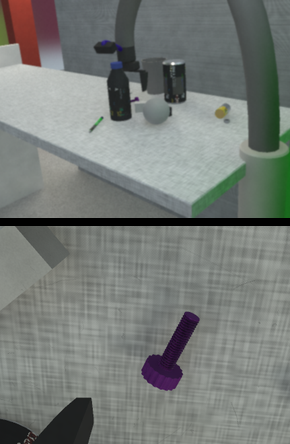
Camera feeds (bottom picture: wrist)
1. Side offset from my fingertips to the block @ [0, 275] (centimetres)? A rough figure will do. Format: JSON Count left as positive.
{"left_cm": 8}
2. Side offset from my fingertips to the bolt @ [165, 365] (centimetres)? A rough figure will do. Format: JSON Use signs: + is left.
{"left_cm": 2}
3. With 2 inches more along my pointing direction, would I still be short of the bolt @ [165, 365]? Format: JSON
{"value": false}
